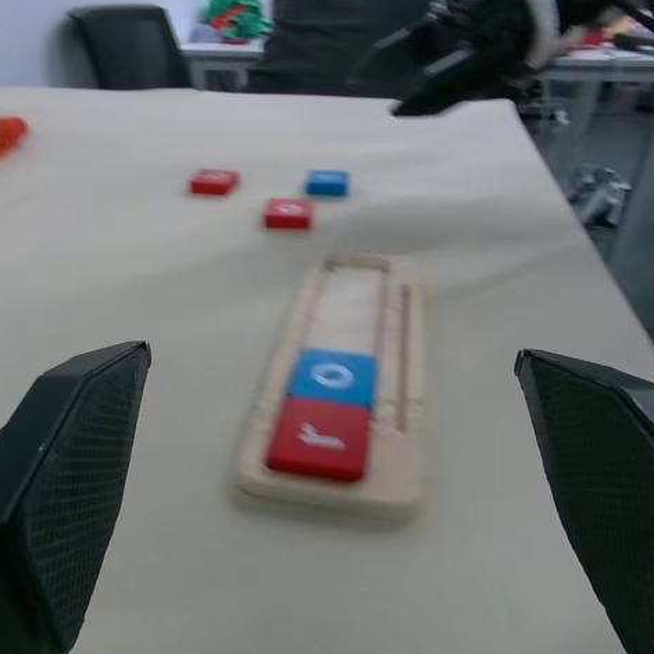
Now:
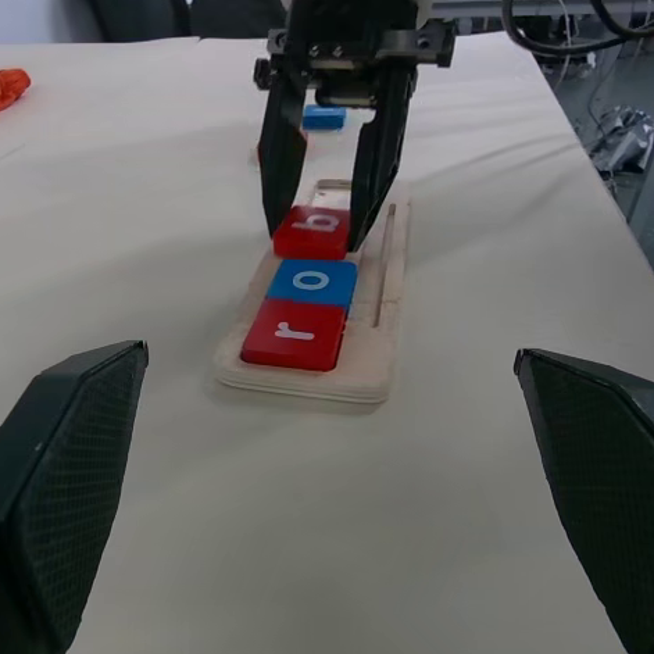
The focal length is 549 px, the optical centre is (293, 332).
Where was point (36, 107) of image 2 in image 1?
[34, 155]
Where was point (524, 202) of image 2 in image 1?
[531, 285]
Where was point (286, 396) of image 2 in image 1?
[312, 507]
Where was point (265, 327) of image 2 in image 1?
[288, 428]
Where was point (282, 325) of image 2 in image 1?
[306, 427]
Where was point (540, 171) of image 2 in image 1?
[543, 251]
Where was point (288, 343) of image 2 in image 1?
[314, 450]
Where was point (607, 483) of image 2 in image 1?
on the gripper
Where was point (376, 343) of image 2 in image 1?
[403, 449]
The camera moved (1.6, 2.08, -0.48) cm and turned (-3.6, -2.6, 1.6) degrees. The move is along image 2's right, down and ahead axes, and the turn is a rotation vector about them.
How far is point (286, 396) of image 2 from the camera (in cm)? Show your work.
Match in image 1: (312, 507)
Lens distortion: small
With the camera's turn undone = (312, 507) rotated by (3.6, 2.6, -1.6) degrees = (341, 469)
Shift in y = 469 - 396 = 73 px
Pixels from centre = 469 - 332 = 137 px
Depth = (focal length × move down - pixels from centre × move ahead) / shift = (549 × 2.08 - 137 × (-0.48)) / 73 = (1141.92 - (-65.76)) / 73 = 1207.68 / 73 = 16.5 cm
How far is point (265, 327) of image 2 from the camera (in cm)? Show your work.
Match in image 1: (288, 428)
Lens distortion: small
With the camera's turn undone = (288, 428) rotated by (3.6, 2.6, -1.6) degrees = (315, 393)
Shift in y = 393 - 327 = 66 px
Pixels from centre = 393 - 332 = 61 px
Depth = (focal length × move down - pixels from centre × move ahead) / shift = (549 × 2.08 - 61 × (-0.48)) / 66 = (1141.92 - (-29.28)) / 66 = 1171.2 / 66 = 17.7 cm
